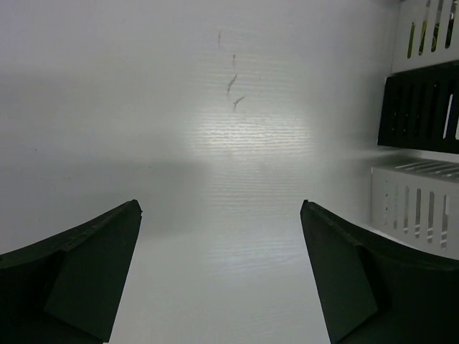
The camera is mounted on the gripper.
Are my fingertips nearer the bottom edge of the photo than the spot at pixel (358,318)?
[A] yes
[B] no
B

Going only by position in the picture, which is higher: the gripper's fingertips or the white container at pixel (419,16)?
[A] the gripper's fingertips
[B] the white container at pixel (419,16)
B

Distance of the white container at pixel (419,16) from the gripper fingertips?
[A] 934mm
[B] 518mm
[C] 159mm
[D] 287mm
D

